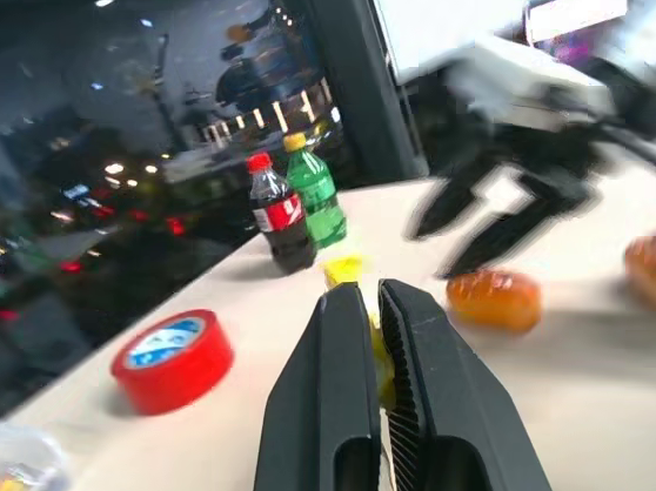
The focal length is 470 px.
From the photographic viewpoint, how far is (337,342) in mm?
72

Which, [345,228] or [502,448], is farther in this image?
[345,228]

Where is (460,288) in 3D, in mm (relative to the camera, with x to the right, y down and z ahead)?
(104, 34, 366)

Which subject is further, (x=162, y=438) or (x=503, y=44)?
(x=162, y=438)

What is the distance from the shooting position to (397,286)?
91 millimetres

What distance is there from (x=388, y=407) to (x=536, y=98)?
0.201 meters

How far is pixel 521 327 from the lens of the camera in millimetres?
342

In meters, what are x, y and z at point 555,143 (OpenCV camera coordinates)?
(0.120, -0.053, 0.246)

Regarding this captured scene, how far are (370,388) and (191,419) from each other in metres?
0.372

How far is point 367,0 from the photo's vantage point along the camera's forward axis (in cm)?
118.3

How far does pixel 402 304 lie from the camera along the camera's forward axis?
0.083 meters

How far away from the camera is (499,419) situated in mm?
63

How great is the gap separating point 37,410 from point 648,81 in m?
0.603

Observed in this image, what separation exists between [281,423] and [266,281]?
54.3 cm

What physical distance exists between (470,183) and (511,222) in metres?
0.033

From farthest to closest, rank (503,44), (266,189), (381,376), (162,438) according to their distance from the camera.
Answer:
(266,189) > (162,438) > (503,44) > (381,376)

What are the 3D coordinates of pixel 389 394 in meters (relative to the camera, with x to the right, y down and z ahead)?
(0.010, 0.025, 0.078)

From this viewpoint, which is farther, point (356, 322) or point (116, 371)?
point (116, 371)

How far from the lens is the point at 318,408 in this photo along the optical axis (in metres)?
0.062

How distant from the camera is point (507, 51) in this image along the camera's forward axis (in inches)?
9.12

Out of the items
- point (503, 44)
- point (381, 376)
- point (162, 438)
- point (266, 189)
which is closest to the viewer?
point (381, 376)

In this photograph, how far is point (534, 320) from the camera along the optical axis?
1.119ft
